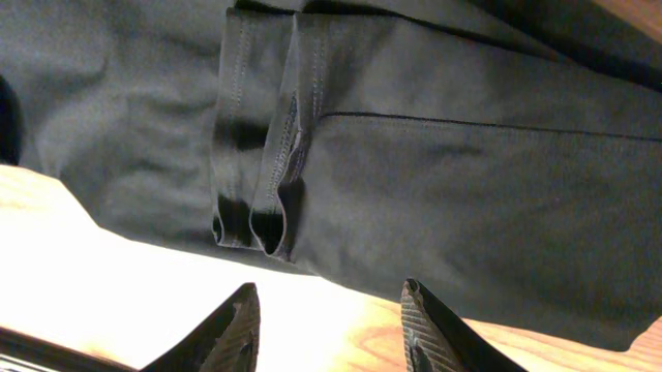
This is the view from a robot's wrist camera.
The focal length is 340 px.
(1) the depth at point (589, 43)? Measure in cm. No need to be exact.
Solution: about 14 cm
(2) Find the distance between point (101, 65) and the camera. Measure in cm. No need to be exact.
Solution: about 18 cm
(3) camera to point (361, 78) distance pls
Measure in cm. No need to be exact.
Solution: about 16 cm
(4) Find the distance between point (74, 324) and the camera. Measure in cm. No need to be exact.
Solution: about 32 cm
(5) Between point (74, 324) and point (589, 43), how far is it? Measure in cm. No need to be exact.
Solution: about 45 cm
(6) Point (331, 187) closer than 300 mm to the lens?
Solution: yes
